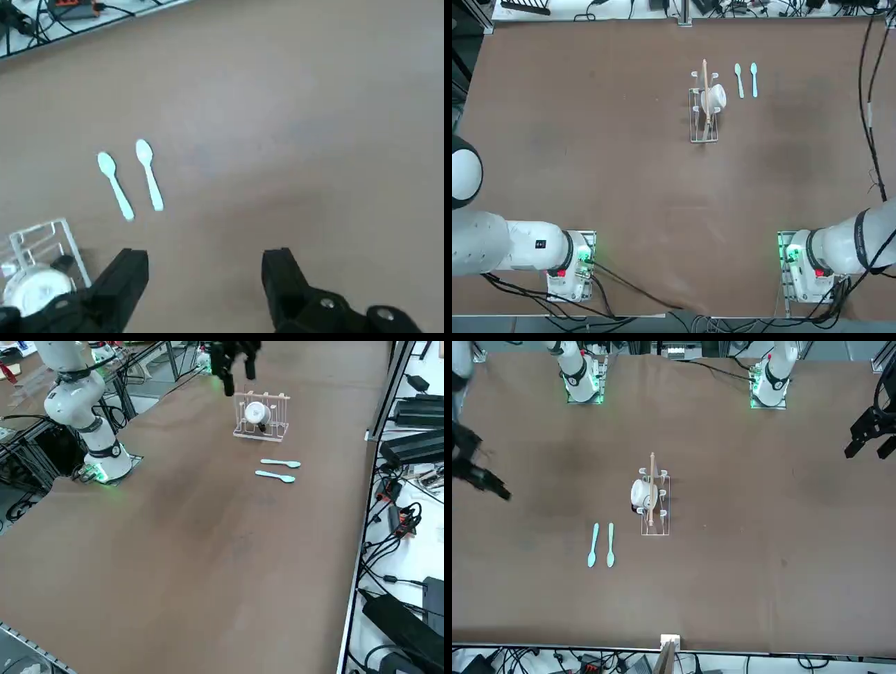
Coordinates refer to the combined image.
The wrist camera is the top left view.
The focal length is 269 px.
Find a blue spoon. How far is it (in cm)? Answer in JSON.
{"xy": [149, 173], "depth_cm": 57.9}
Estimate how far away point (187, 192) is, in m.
0.580
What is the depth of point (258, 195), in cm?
57.4
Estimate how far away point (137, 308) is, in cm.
61.4
